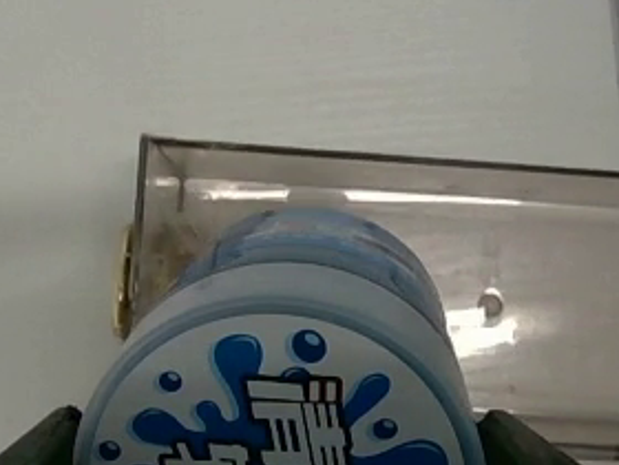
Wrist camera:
Find the real distance, not the image one, between the point at (525, 231) and the point at (407, 52). Round it.
Answer:
~7 centimeters.
Is the point at (407, 52) nearer than 50 centimeters to the camera or not? Return a boolean.
Answer:
True
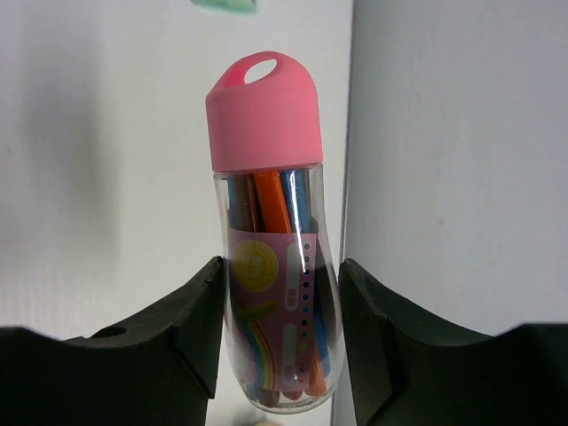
Find the real distance, not the image one, between the point at (482, 136) and the point at (68, 189). Round it.
Answer:
~53 centimeters.
Is the point at (153, 164) nearer than 60 centimeters to the camera or not? Return a boolean.
Answer:
True
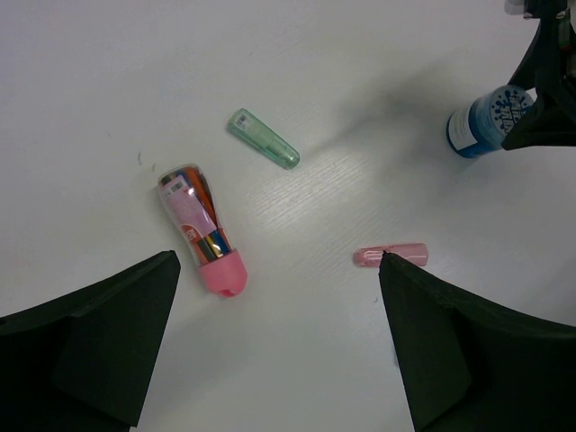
Find the real distance, not the image one, between the point at (316, 34) and the point at (151, 280). Round it.
Answer:
~38 centimeters.
Is the point at (316, 34) nearer than 20 centimeters to the camera or not? Return a boolean.
Answer:
False
